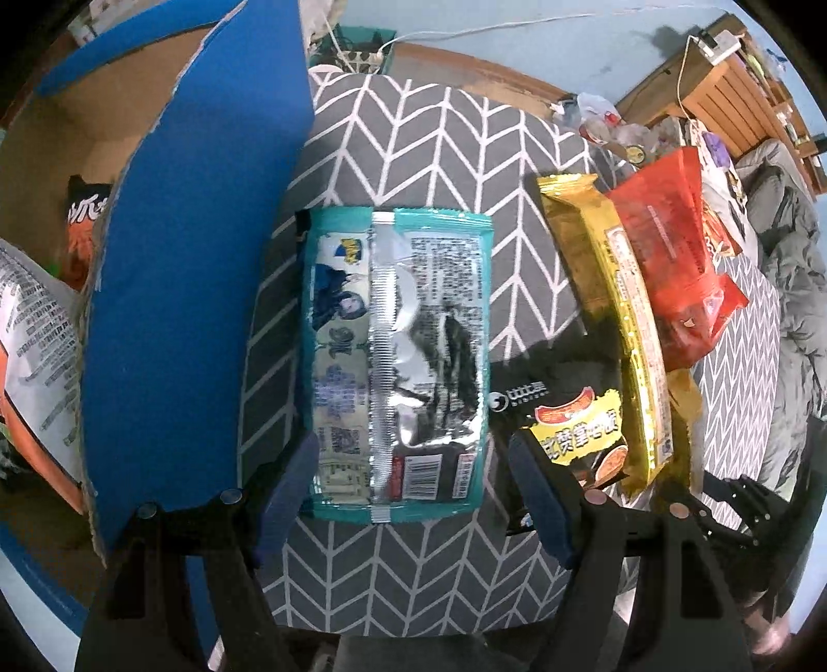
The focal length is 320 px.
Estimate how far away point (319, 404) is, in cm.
13.8
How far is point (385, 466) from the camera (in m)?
0.143
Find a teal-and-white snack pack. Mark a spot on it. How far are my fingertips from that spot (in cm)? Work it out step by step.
Where the fingertips would meet: at (410, 431), depth ≈ 13.1 cm
Teal-and-white snack pack: at (397, 285), depth ≈ 13.8 cm
Forward = object depth - fingertip depth = 13.8 - 13.1 = 0.7 cm
Right of the fingertips ≈ -0.6 cm
Down from the fingertips ≈ -6.2 cm
Total distance = √(forward² + right² + down²) = √(0.7² + (-0.6)² + (-6.2)²) = 6.3 cm
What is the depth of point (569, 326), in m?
0.171
